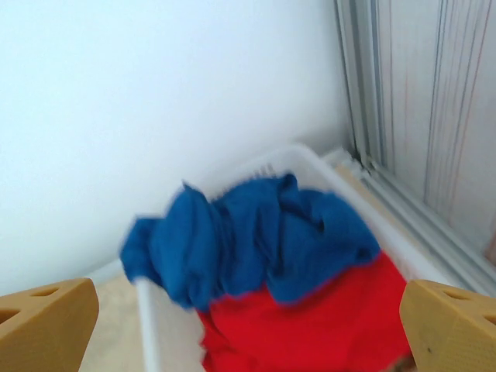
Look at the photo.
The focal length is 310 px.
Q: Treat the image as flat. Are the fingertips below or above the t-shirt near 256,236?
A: below
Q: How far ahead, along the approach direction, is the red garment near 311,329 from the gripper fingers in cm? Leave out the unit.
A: 11.2
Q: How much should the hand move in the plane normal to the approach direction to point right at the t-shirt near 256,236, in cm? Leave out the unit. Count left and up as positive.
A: -0.7, -11.5
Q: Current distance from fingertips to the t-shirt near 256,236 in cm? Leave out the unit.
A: 21.8
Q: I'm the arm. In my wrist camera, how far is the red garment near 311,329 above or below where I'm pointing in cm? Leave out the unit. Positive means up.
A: -16.1
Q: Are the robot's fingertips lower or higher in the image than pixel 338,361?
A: higher
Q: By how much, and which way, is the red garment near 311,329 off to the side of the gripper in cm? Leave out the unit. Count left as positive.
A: -5.5
